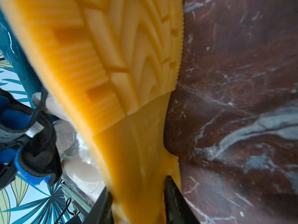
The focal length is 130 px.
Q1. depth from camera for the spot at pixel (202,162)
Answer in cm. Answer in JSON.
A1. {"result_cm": 10.4}

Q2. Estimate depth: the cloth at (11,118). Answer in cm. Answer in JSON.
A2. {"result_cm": 19.0}

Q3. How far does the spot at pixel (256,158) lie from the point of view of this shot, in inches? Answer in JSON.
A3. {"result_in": 3.2}

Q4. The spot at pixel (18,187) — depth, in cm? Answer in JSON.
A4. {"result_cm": 51.1}

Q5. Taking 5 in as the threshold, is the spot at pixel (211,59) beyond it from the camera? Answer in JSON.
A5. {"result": false}

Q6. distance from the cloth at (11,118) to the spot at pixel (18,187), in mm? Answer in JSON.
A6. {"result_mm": 560}

